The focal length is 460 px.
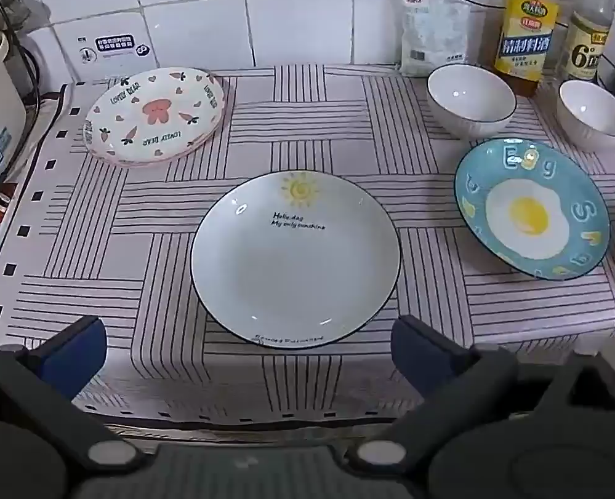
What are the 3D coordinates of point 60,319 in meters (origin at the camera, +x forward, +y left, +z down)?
(0.441, 0.261, 0.079)

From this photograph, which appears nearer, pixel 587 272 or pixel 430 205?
pixel 587 272

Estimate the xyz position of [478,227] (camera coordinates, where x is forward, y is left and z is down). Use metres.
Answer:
(0.480, -0.187, -0.022)

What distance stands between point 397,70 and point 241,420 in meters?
0.545

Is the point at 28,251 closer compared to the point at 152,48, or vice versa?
the point at 28,251

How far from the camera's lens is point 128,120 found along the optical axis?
0.605 meters

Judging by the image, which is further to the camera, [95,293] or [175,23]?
[175,23]

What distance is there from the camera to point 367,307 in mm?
437

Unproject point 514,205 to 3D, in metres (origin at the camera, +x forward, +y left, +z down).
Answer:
(0.505, -0.246, -0.048)

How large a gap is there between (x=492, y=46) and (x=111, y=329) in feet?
2.190

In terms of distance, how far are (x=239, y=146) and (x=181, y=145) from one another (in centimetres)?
7.7

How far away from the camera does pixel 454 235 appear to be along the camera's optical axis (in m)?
0.488

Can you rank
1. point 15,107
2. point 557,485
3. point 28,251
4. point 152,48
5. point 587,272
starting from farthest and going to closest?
1. point 152,48
2. point 15,107
3. point 28,251
4. point 587,272
5. point 557,485

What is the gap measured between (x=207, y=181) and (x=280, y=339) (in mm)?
224

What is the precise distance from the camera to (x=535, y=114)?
598mm

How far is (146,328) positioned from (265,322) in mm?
120

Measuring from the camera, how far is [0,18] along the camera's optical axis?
0.468m

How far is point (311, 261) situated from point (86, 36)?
1.596ft

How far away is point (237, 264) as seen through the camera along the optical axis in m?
0.471

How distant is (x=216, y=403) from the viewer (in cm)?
51.7

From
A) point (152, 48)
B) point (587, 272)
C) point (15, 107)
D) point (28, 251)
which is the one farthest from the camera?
point (152, 48)

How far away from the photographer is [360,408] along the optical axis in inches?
21.13

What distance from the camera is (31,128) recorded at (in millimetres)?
605
